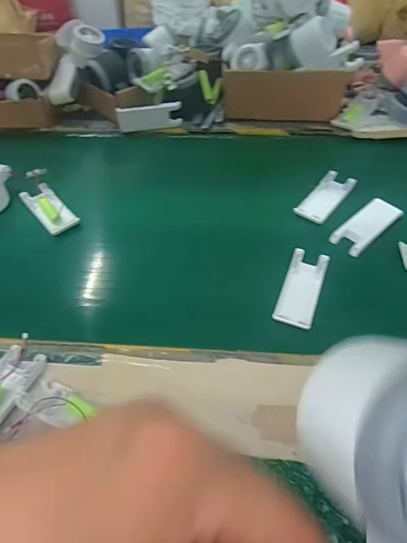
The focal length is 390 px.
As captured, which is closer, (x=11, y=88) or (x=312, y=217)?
(x=312, y=217)

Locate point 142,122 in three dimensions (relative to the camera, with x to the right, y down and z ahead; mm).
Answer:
(-103, -251, 654)

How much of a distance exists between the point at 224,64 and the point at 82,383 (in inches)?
22.34

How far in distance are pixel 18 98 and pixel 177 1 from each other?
216.3 cm

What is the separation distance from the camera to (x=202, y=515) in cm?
9.0

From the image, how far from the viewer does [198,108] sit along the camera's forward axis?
68.6 centimetres

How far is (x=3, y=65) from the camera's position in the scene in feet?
2.111

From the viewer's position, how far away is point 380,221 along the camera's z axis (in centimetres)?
49.6

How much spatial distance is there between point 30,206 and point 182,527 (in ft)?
1.770

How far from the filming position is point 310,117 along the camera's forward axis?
2.143ft

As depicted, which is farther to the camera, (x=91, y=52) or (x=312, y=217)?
(x=91, y=52)

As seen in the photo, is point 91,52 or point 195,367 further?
point 91,52

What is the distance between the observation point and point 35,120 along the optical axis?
2.190 ft

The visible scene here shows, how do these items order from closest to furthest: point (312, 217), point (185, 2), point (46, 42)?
point (312, 217)
point (46, 42)
point (185, 2)

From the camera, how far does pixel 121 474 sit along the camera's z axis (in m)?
0.089

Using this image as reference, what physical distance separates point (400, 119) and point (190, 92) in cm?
35.6

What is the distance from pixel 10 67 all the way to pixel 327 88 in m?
0.525

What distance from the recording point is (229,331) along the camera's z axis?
60.1 centimetres

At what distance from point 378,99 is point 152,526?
76.0 centimetres

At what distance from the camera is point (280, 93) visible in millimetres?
636

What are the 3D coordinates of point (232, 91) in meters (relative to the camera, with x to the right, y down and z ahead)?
(0.049, -0.305, 0.656)

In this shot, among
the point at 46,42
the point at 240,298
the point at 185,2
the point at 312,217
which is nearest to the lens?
the point at 312,217

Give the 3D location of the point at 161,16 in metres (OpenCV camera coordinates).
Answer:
(-0.265, -1.606, 2.437)
